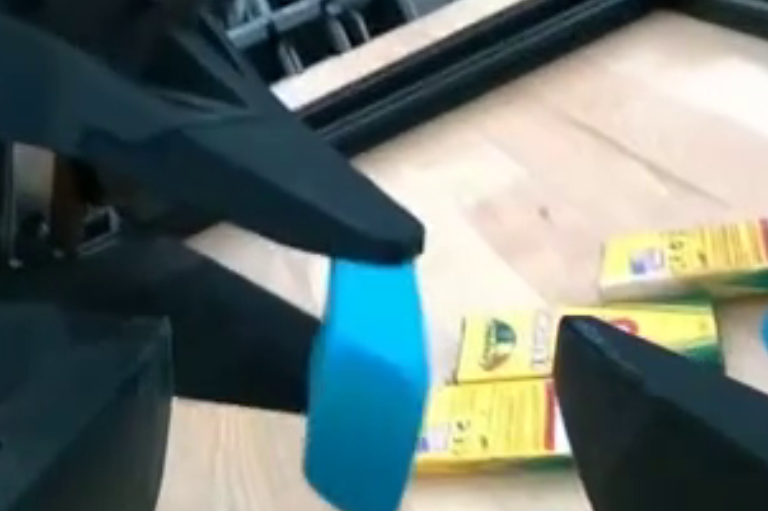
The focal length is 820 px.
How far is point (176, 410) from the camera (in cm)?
39.5
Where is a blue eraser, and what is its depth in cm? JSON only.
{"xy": [367, 372], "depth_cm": 8.9}
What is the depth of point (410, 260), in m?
0.111
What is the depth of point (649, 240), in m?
0.340
